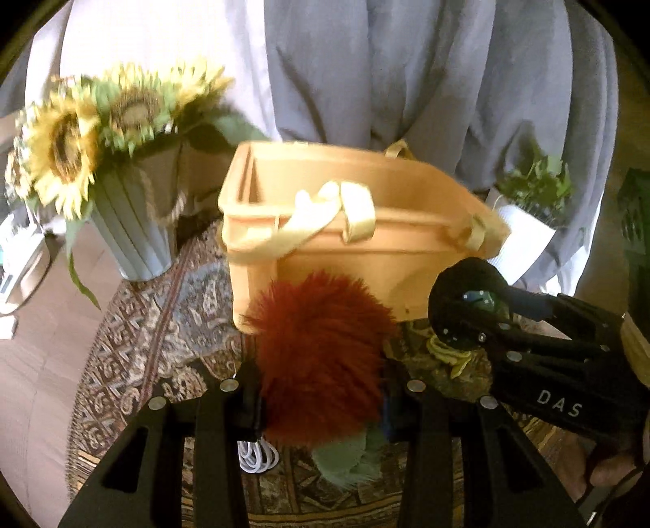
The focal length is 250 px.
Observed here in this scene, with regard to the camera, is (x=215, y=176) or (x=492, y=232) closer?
(x=492, y=232)

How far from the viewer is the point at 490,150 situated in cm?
35.0

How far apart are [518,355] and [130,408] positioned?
284 millimetres

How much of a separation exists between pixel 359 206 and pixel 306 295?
88 mm

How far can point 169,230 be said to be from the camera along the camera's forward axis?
0.264 m

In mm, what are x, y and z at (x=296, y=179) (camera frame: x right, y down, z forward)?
(-34, -128, 313)

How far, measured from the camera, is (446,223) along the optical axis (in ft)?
0.614

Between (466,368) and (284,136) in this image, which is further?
(284,136)

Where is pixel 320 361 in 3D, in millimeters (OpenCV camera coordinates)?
(0, 29, 82)

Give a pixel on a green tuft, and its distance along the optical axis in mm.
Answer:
[344,458], 71 mm

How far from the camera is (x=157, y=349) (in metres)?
0.209

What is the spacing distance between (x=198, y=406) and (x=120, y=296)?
0.936 ft

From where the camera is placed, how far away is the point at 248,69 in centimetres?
25.2

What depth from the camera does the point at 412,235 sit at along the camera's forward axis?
198mm

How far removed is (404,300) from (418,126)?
0.260 meters

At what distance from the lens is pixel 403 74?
263 mm

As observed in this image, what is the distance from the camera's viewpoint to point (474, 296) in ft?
0.416
